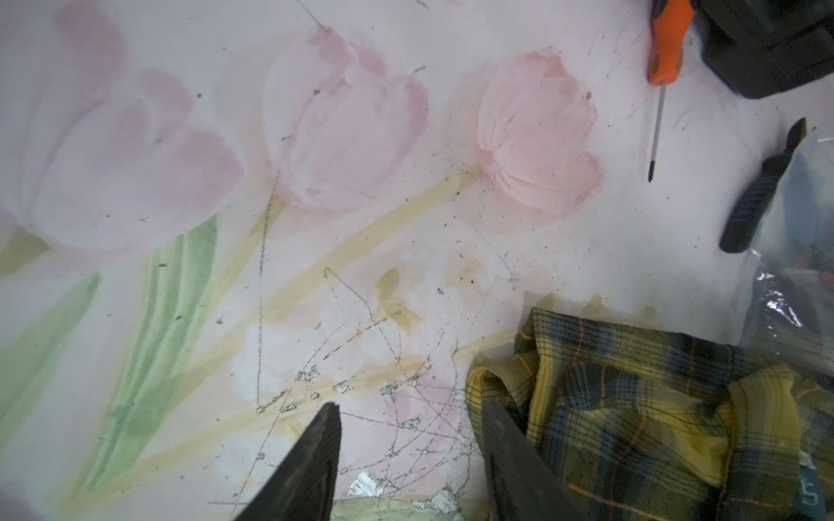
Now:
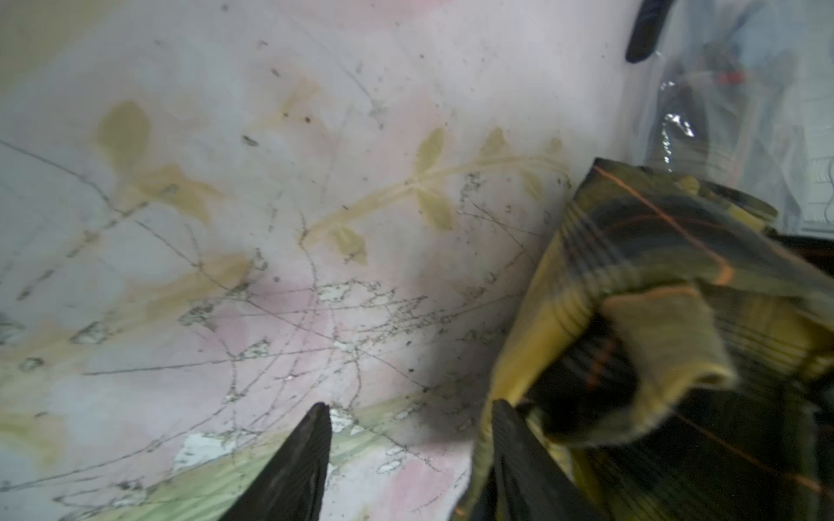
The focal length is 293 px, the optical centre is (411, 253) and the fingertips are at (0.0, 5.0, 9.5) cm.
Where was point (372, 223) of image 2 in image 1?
[498, 352]
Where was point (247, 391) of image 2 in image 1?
[399, 452]
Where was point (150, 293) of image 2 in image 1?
[372, 370]
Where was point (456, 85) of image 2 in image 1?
[567, 265]
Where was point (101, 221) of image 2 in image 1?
[365, 325]
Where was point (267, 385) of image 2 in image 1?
[411, 453]
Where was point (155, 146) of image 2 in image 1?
[398, 290]
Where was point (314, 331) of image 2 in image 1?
[447, 421]
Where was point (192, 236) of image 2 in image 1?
[400, 341]
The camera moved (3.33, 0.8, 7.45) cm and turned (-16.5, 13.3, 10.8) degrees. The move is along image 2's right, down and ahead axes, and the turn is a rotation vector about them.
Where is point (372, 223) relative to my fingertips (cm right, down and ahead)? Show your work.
Same point in image 1: (498, 352)
Lens distortion: small
Without the rotation = (498, 352) rotated by (16.5, -13.3, -10.8) degrees = (433, 252)
Parallax in x = 433 − 372 = 61 px
Pixels from centre = 433 − 411 = 22 px
Depth = (focal length × move right − pixels from centre × move ahead) / parallax = (293 × 3.33 − 22 × 7.45) / 61 = (975.69 − 163.9) / 61 = 811.79 / 61 = 13.3 cm
Right of the camera = (x − centre x) × depth / focal length = (372 − 411) × 13.3 / 293 = -1.8 cm
Down from the camera = (y − centre y) × depth / focal length = (223 − 253) × 13.3 / 293 = -1.4 cm
From the fingertips = (right, down, depth) − fingertips = (-1.8, -1.4, 13.3) − (0.0, 5.0, 9.5) = (-1.8, -6.4, 3.8) cm
If I closed now, would that point be between the fingertips? no
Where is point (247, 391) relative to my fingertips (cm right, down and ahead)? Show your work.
Same point in image 1: (399, 452)
Lens distortion: small
Without the rotation = (399, 452) rotated by (16.5, -13.3, -10.8) degrees = (362, 354)
Parallax in x = 362 − 247 = 115 px
Pixels from centre = 362 − 411 = -49 px
Depth = (focal length × move right − pixels from centre × move ahead) / parallax = (293 × 3.33 − (-49) × 7.45) / 115 = (975.69 − (-365.05)) / 115 = 1340.74 / 115 = 11.7 cm
Right of the camera ≈ -6.6 cm
Down from the camera ≈ 5.2 cm
From the fingertips = (right, down, depth) − fingertips = (-6.6, 5.2, 11.7) − (0.0, 5.0, 9.5) = (-6.6, 0.2, 2.2) cm
If I closed now, would that point be between the fingertips? no
